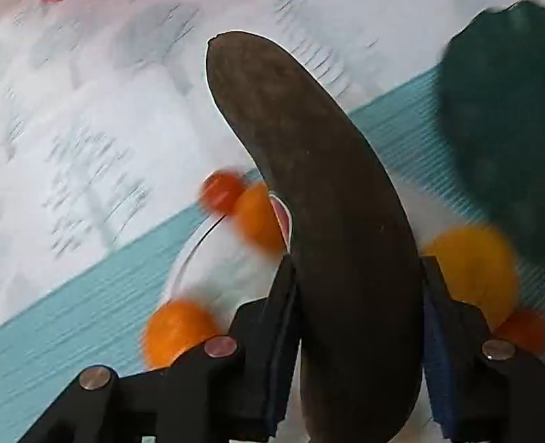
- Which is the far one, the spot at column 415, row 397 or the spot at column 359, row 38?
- Of the spot at column 415, row 397 and the spot at column 359, row 38, the more remote from the camera is the spot at column 359, row 38.
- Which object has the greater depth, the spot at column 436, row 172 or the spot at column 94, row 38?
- Checking the spot at column 436, row 172 against the spot at column 94, row 38, the farther from the camera turns out to be the spot at column 94, row 38.
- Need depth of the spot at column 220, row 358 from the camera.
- Along the camera's viewing axis, the spot at column 220, row 358 is 8.4 cm out.
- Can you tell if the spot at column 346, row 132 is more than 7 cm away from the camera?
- yes
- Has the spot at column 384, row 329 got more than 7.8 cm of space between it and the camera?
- yes
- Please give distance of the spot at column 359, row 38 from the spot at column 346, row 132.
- From the spot at column 359, row 38 to the spot at column 346, row 132 it is 22.6 cm.
